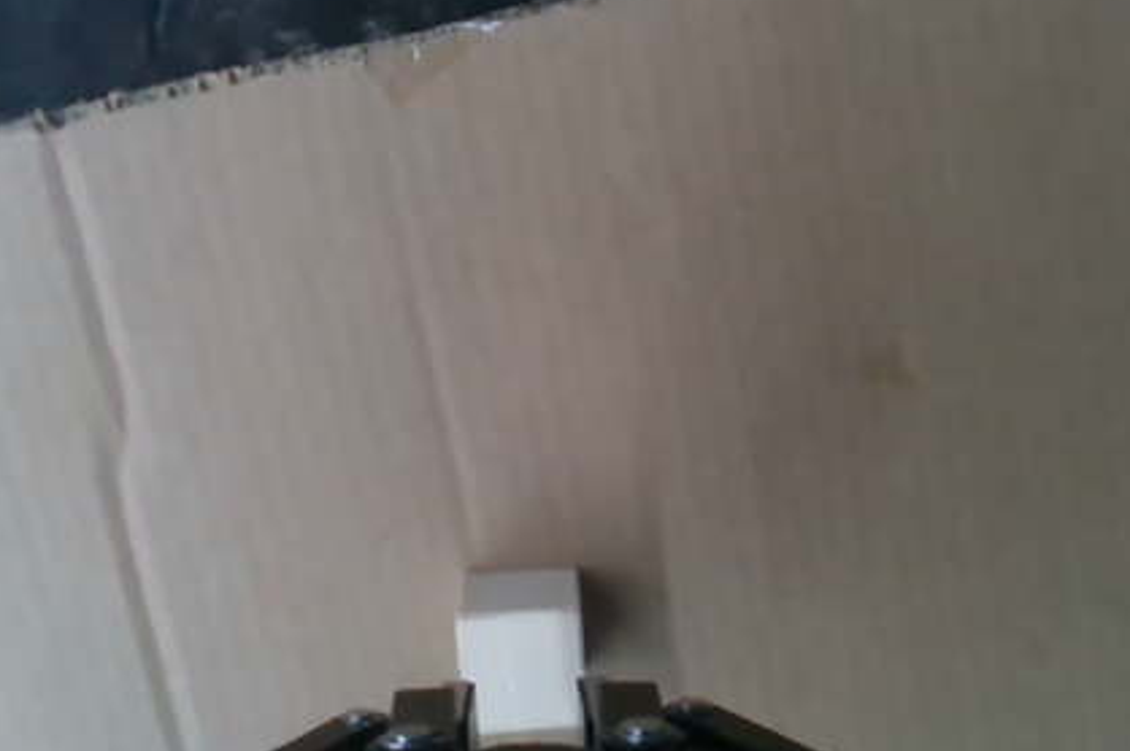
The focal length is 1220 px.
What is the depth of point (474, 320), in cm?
30.8
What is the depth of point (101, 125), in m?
0.300
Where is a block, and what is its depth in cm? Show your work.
Position in the image: (520, 644)
Edge pixels: (457, 661), (583, 654)
Size in the image = sqrt((583 - 457)**2 + (661 - 654)**2) = 126 px
Physical size ~ 3.1 cm
Distance = focal length * physical size / size in the image = 1220 * 3.1 / 126 = 30.0 cm
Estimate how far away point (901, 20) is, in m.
0.296
